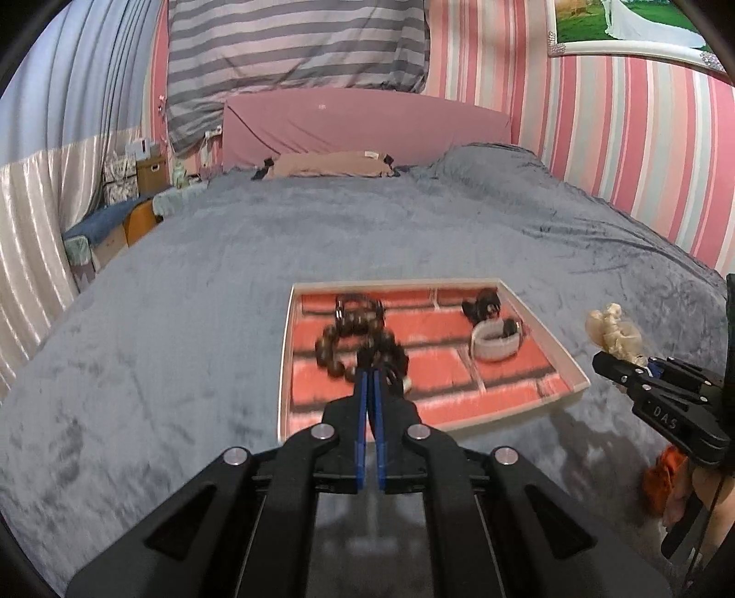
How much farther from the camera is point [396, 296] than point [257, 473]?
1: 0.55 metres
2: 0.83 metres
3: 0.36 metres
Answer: 3
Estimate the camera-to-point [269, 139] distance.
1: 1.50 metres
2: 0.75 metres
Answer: 1
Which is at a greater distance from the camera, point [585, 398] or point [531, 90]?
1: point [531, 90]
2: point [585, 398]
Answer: 1
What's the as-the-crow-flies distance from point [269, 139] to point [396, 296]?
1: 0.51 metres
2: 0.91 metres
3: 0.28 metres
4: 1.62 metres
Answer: 4
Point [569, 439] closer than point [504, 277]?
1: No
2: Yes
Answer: 2
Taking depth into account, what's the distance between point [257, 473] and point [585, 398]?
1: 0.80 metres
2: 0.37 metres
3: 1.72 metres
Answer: 2
